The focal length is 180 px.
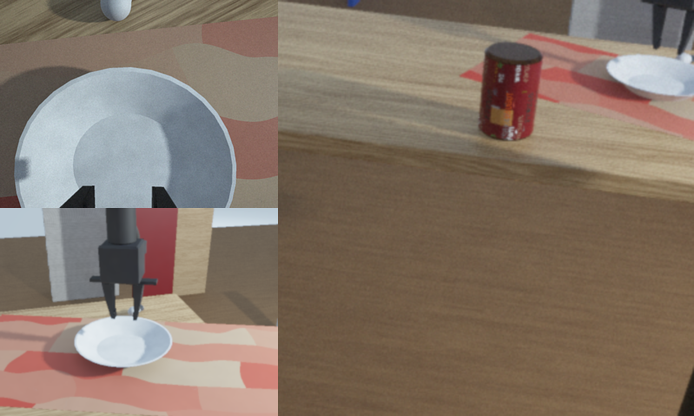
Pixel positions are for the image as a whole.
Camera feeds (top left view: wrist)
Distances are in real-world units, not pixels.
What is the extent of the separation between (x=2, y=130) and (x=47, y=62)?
7.3cm

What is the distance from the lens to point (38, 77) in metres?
0.15

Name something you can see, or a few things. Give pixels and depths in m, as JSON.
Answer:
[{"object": "plate", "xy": [125, 144], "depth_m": 0.153}]

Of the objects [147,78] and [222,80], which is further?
[222,80]

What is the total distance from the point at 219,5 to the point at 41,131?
0.17 meters

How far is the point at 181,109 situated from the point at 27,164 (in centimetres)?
12.7

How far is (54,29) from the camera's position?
14.5 cm

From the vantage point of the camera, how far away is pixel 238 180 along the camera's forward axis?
164mm

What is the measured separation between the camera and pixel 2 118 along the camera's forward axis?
6.03 inches

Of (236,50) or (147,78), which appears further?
(236,50)

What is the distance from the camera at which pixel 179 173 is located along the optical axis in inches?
6.20

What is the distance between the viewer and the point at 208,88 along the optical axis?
15.3cm

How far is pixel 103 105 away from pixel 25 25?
0.09m

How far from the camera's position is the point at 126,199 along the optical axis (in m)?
0.16

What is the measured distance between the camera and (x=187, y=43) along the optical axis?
148 mm

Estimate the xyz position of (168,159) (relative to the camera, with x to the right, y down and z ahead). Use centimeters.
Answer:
(2.6, 4.9, 15.6)

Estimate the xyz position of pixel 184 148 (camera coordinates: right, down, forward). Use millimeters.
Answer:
(39, 38, 153)

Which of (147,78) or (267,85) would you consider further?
(267,85)
